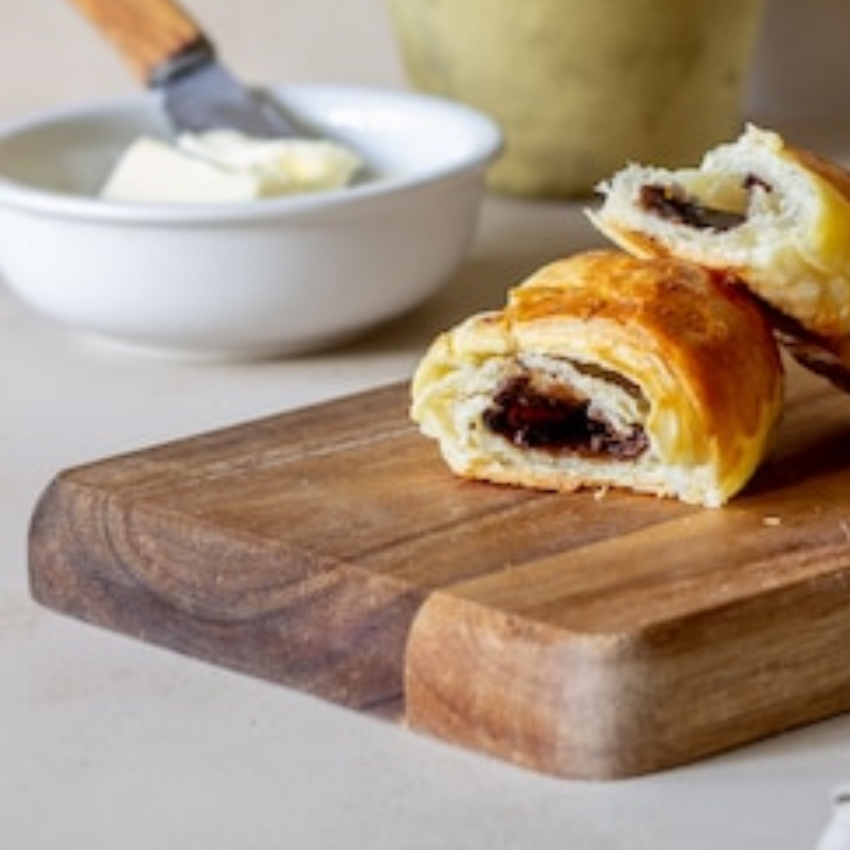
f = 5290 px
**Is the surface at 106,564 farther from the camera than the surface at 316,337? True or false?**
false

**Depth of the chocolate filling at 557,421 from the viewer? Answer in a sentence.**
The depth of the chocolate filling at 557,421 is 1037 mm.

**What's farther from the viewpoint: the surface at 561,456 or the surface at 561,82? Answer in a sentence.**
In this photo, of the surface at 561,456 and the surface at 561,82, the more distant one is the surface at 561,82.

